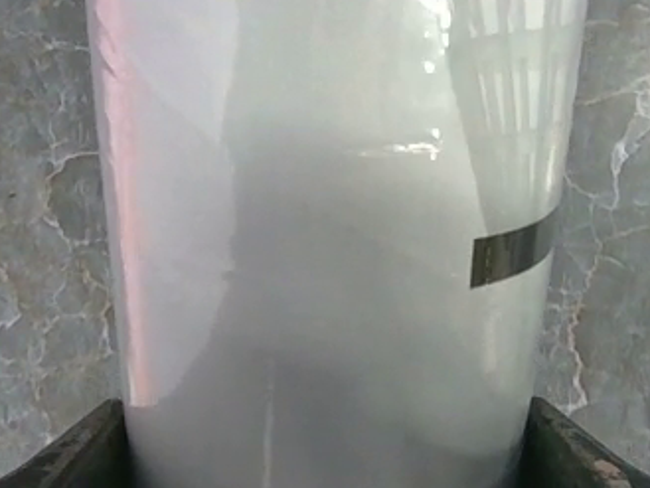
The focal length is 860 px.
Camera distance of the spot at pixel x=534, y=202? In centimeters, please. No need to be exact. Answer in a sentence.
Looking through the camera, the spot at pixel x=534, y=202 is about 10 centimeters away.
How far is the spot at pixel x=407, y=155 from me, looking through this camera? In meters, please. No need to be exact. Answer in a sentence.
Looking through the camera, the spot at pixel x=407, y=155 is about 0.09 meters away.
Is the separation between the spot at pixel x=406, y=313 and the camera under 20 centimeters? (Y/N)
Y
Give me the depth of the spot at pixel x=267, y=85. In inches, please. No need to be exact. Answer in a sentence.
Seen from the camera, the spot at pixel x=267, y=85 lies at a depth of 4 inches.
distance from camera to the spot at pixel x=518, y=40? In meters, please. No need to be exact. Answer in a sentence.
From where the picture was taken, the spot at pixel x=518, y=40 is about 0.10 meters away.
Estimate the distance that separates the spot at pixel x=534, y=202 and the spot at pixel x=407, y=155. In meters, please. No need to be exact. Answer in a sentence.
From the spot at pixel x=534, y=202 to the spot at pixel x=407, y=155 it is 0.02 meters.
